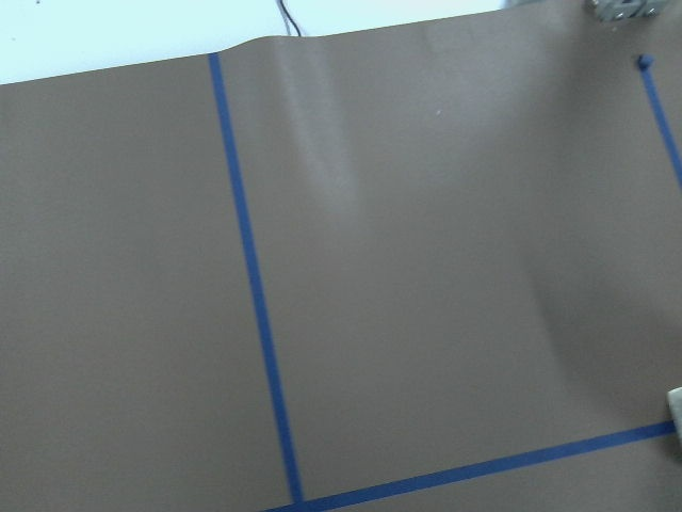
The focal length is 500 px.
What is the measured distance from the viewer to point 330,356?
16.09 inches

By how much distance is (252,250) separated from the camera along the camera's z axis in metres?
0.423

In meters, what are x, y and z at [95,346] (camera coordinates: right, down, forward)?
(-0.199, 0.071, 0.401)

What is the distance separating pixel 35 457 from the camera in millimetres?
384

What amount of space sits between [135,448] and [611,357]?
39.7 centimetres

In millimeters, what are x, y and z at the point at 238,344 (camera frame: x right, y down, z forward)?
(-85, 70, 407)

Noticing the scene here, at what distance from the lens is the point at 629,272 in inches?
17.12

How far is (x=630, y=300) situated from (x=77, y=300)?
469mm

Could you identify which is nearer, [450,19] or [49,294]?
[49,294]

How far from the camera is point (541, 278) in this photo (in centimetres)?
43.0

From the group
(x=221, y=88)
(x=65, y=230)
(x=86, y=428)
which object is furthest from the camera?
(x=221, y=88)

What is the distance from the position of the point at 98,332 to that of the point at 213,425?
4.75 inches

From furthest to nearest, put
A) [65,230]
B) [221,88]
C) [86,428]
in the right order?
[221,88] > [65,230] > [86,428]

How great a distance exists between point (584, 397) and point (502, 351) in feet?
0.253

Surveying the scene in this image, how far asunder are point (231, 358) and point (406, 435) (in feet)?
0.507

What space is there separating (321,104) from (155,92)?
14.9 centimetres

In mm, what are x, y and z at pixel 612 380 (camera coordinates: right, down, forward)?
(228, 102, 416)

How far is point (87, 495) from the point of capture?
38.1cm

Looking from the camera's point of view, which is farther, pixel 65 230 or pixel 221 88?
pixel 221 88

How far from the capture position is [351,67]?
459mm

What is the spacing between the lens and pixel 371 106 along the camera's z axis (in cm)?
45.3

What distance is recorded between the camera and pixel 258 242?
42.4 centimetres

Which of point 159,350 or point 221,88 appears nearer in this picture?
point 159,350
